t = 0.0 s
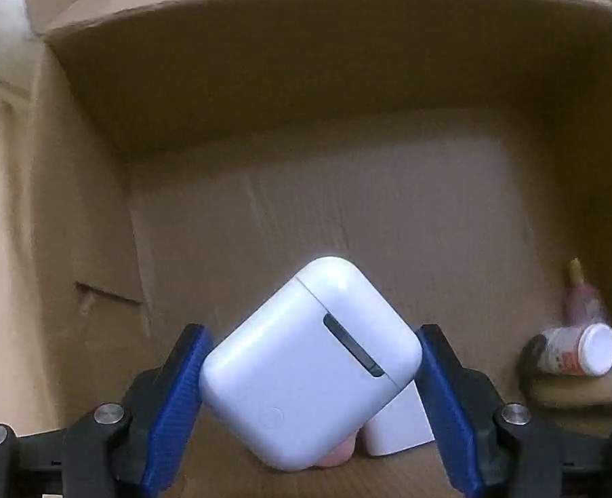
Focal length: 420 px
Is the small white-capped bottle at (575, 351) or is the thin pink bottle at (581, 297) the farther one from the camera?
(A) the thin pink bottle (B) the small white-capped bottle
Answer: A
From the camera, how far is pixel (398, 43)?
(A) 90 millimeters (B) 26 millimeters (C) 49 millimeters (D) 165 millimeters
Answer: D
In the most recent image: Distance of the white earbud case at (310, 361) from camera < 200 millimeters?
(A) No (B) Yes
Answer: B
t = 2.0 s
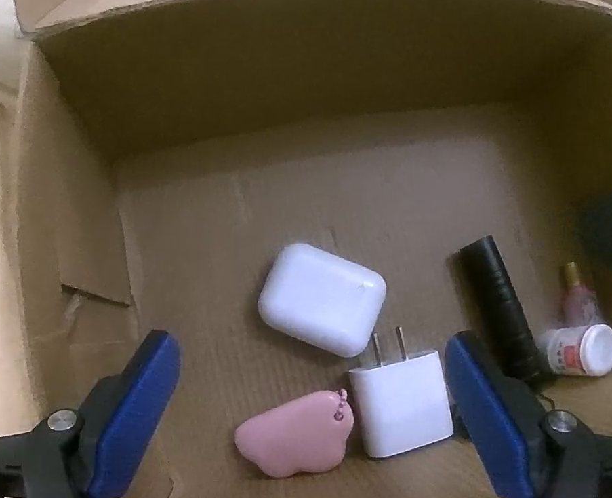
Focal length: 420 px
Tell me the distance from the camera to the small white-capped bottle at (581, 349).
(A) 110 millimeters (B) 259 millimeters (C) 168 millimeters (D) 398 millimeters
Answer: C
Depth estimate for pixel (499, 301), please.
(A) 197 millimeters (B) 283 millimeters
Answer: A
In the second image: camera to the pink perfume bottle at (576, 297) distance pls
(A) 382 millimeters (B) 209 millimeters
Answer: B
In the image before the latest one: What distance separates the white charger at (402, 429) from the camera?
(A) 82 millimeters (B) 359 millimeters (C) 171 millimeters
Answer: C
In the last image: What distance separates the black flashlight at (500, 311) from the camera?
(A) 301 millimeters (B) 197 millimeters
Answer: B
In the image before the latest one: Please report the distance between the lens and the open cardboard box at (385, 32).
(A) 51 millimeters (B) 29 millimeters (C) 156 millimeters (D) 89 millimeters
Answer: C
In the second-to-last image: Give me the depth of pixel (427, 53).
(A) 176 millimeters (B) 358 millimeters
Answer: A
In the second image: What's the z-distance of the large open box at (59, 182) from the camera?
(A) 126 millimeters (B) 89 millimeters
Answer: A
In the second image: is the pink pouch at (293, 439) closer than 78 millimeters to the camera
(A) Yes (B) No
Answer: B
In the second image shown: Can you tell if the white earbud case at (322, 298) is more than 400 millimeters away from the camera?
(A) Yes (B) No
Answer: B
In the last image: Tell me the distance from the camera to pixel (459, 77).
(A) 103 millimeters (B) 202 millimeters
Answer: B
